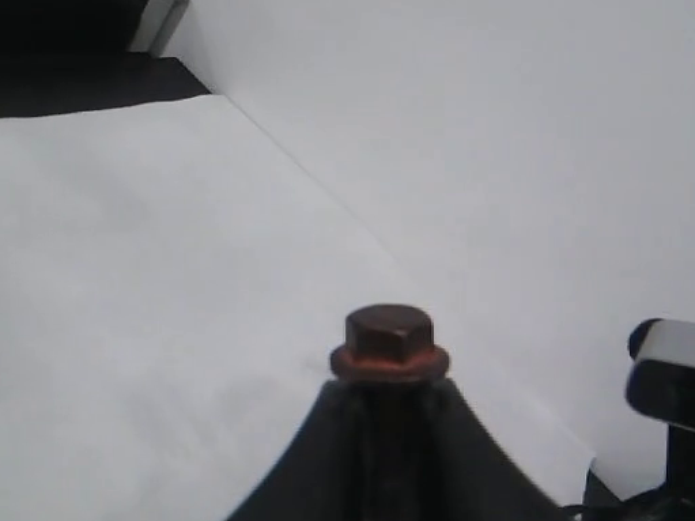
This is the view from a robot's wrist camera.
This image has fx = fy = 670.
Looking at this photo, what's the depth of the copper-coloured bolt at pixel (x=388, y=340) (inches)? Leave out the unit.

4.3

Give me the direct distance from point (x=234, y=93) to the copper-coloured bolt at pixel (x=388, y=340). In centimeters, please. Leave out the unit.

67.2

